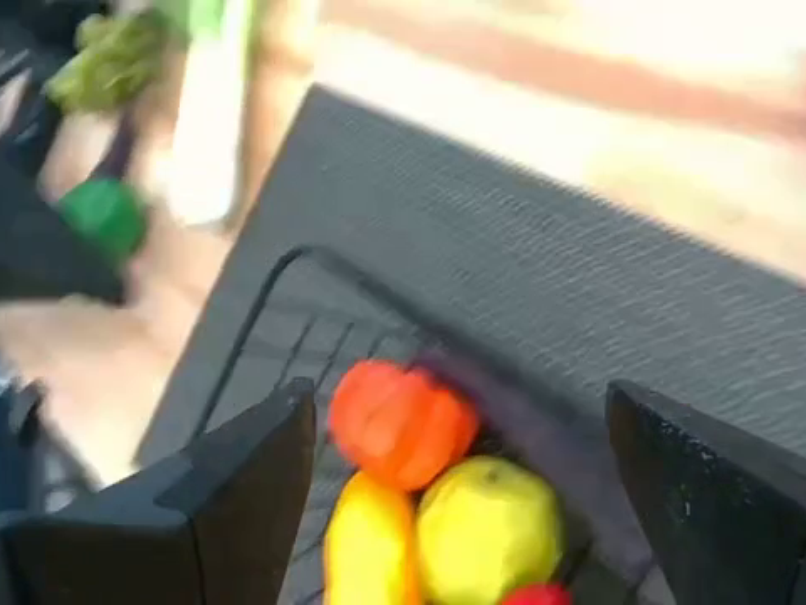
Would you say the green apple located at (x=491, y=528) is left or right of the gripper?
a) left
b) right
b
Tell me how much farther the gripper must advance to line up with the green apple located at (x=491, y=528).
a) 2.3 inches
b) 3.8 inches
b
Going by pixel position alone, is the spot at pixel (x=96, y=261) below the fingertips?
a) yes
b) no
b
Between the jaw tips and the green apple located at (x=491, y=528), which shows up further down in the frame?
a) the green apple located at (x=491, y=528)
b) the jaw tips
a
